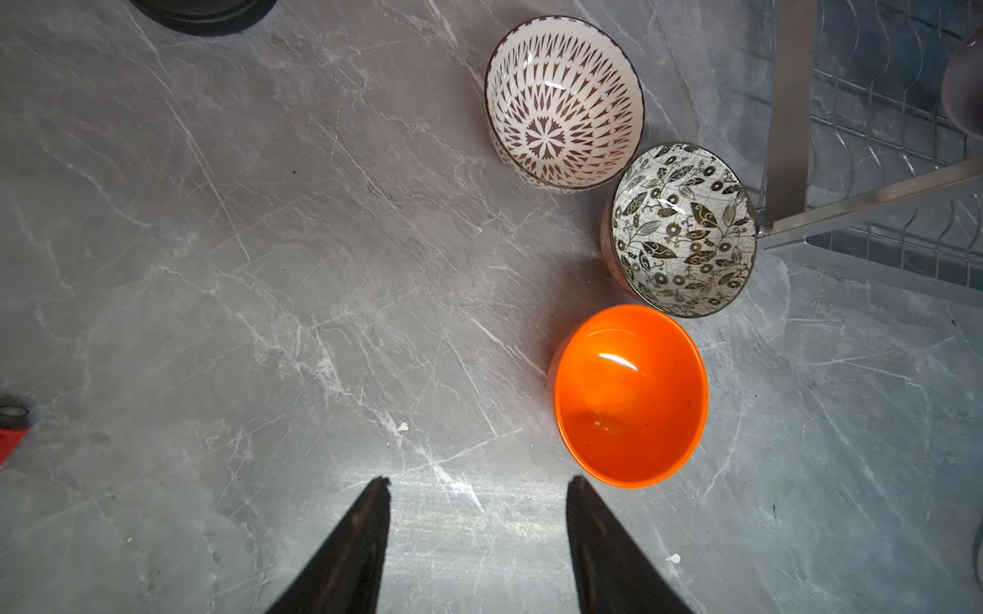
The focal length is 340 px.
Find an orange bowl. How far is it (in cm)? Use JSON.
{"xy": [626, 372], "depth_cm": 26.2}
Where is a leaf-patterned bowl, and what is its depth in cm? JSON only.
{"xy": [677, 220], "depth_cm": 28.7}
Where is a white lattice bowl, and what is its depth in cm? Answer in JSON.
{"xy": [564, 103], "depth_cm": 27.4}
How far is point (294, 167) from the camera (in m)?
0.252
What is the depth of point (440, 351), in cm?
26.2
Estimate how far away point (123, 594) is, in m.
0.218
